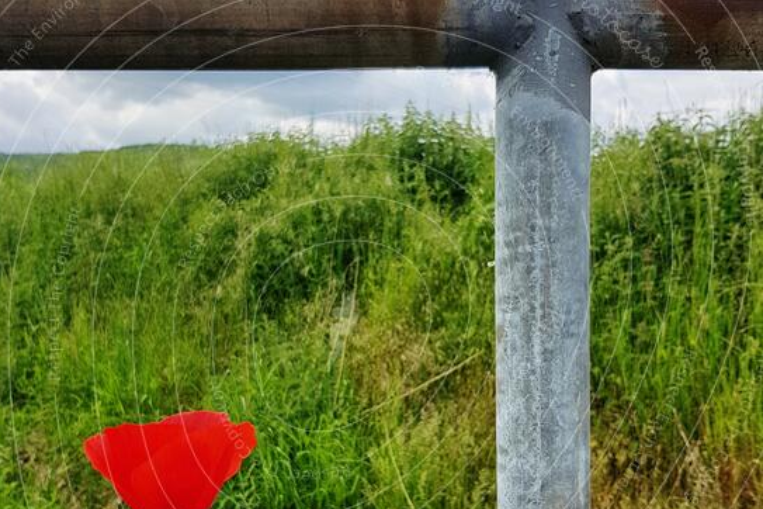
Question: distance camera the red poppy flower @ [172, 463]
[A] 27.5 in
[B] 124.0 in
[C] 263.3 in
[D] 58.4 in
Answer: [A]

